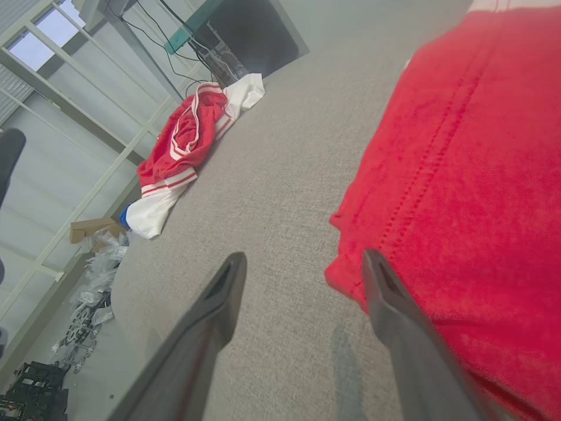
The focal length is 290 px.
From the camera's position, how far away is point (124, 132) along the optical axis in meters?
2.247

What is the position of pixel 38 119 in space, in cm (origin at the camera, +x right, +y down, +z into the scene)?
(-151.7, -56.8, 191.7)

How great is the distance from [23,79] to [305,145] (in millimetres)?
2351

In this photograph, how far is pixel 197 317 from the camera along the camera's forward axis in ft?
0.242

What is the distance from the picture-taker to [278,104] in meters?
0.355

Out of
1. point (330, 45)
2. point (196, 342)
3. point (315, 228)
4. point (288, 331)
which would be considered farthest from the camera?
point (330, 45)

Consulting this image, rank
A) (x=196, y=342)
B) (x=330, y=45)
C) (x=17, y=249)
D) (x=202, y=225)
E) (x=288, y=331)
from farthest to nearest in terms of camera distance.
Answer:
(x=17, y=249) → (x=330, y=45) → (x=202, y=225) → (x=288, y=331) → (x=196, y=342)

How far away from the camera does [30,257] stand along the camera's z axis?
187.4 centimetres

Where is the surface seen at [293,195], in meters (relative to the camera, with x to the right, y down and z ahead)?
(0.009, -0.011, 0.213)

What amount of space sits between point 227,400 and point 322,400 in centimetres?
7.1

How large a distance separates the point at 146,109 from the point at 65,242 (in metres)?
1.119

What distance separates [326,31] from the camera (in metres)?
0.733

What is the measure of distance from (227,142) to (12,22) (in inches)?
88.76

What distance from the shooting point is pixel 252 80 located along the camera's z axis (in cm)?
46.7

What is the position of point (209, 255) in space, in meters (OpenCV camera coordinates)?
(-0.062, 0.040, 0.255)

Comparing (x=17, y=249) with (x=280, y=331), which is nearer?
(x=280, y=331)

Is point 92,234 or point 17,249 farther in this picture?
point 17,249

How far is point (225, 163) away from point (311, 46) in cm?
60.3

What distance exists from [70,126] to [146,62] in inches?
37.91

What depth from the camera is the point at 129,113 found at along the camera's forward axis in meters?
2.244

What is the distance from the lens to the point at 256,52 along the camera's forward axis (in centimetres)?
152.9

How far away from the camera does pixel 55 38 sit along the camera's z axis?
1920 millimetres

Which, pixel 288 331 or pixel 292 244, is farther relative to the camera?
pixel 292 244
